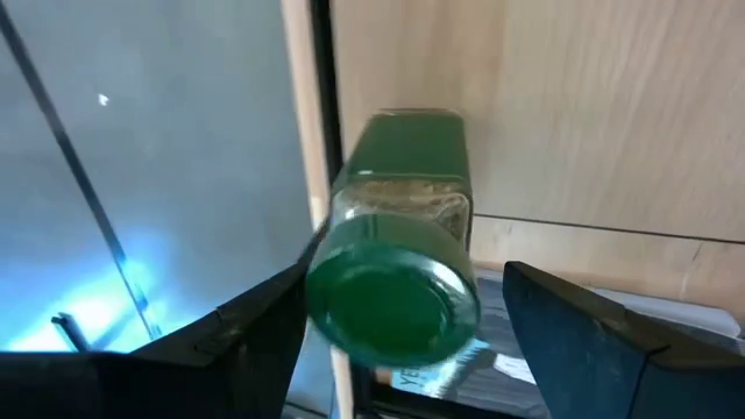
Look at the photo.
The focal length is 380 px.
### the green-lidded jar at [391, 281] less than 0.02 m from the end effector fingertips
no

